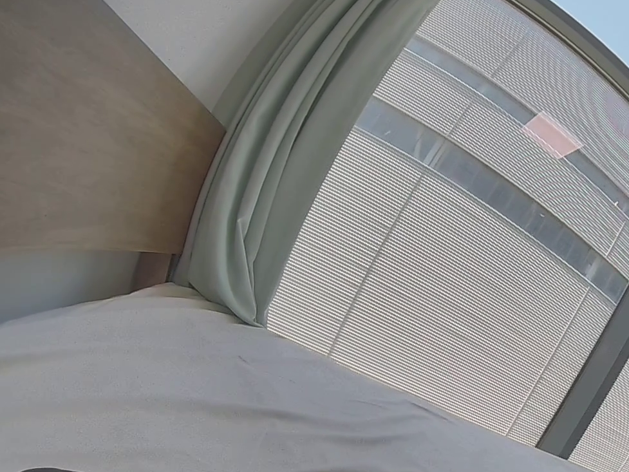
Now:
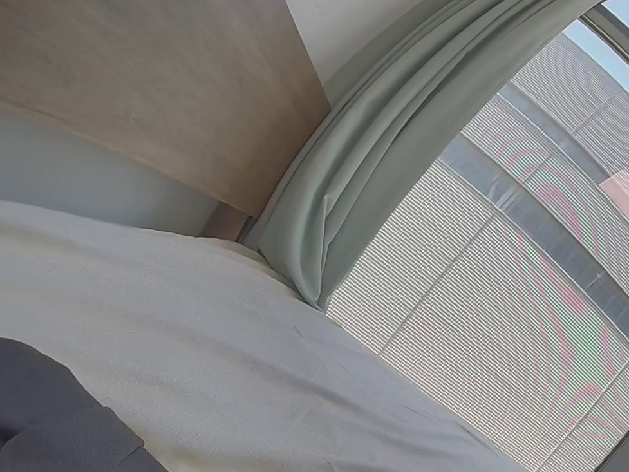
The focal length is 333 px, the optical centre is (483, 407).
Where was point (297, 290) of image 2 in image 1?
[235, 315]
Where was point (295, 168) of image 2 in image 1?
[204, 199]
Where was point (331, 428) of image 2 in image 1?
[287, 444]
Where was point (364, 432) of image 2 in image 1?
[317, 439]
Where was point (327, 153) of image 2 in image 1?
[230, 178]
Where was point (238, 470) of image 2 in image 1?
out of view
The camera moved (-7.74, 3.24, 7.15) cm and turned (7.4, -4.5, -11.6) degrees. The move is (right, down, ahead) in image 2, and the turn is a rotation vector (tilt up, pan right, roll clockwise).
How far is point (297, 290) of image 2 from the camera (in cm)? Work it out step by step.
Match in image 1: (235, 315)
Lens distortion: too large to triangulate
Estimated depth ≈ 80.8 cm
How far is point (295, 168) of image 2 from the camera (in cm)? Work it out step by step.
Match in image 1: (204, 199)
Lens distortion: too large to triangulate
Estimated depth ≈ 70.0 cm
